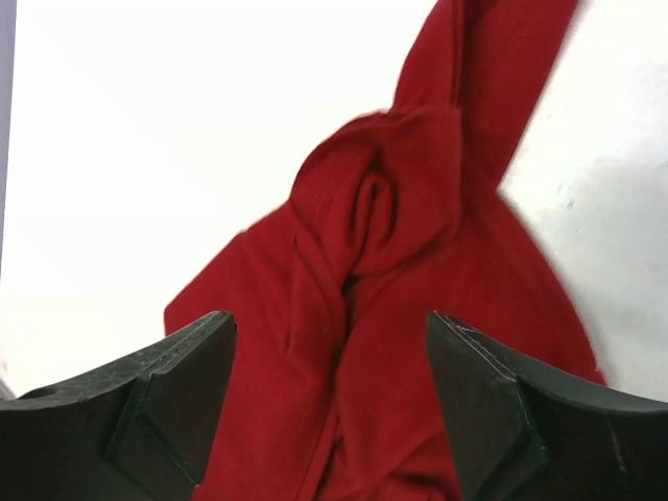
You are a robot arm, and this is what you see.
Tell me the distance between the point at column 283, row 90 and the point at column 291, row 67. (Unit: cm) Tell me briefly.
Around 1.6 centimetres, point to point.
Tell me the distance between the point at column 539, row 91 and the point at column 422, row 194. (Unit: cm) Tell me briefly.
Around 7.5 centimetres, point to point.
Tell me the distance between the point at column 296, row 40 and the point at column 334, row 166. (Unit: cm) Tell me briefly.
Around 10.5 centimetres, point to point.
How far does the point at column 539, row 91 lie from the point of view of this shot? (Unit: cm) Tell me briefly.
Close to 19.8 centimetres.
depth from camera for the point at column 422, row 194
(Unit: cm) Tell me briefly.
Roughly 20.6 centimetres.
